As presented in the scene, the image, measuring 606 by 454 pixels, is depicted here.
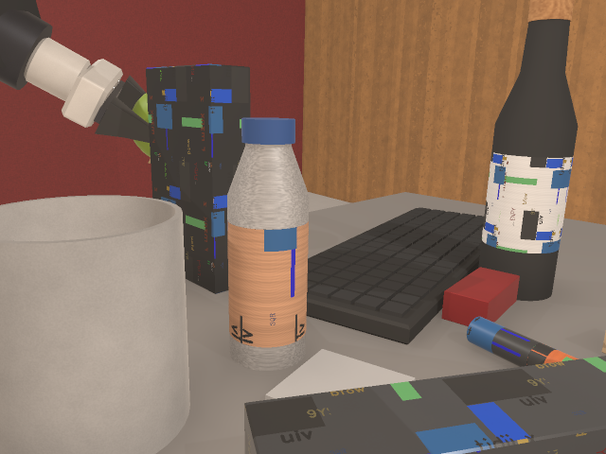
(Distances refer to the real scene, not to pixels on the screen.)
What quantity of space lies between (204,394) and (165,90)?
0.253 meters

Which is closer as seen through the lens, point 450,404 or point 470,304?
point 450,404

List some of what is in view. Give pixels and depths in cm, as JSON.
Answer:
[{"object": "bottle", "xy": [267, 249], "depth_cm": 27.2}, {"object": "battery", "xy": [511, 344], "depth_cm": 29.8}]

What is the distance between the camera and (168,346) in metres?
0.219

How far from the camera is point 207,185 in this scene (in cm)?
38.3

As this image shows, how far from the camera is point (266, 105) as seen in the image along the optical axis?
4129 mm

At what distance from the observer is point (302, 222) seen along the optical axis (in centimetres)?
28.0

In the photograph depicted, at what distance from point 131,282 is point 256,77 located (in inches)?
158.44

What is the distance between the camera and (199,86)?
371 millimetres

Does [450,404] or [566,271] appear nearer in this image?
[450,404]

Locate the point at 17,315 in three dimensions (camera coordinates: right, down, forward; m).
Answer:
(-0.105, 0.033, 0.184)

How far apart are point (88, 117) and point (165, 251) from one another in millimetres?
322

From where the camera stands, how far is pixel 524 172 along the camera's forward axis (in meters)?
0.380

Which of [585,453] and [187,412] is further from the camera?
[187,412]

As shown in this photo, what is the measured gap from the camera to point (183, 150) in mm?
402

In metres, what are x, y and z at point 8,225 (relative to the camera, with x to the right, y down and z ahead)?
(-0.140, -0.001, 0.238)

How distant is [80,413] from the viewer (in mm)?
196

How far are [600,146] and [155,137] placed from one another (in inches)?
103.20
